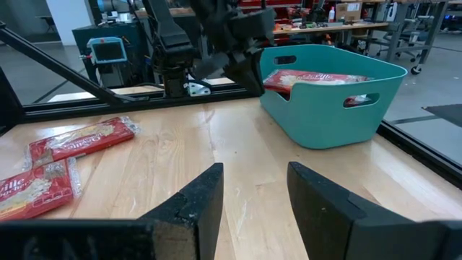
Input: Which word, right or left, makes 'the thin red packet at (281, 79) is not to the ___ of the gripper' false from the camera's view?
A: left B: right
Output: B
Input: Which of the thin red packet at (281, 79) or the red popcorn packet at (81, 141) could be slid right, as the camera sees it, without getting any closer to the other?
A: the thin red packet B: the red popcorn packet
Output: A
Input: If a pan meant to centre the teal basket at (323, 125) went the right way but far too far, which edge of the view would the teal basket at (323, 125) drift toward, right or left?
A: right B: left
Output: B
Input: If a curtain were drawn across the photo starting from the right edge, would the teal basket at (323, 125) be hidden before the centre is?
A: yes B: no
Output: A
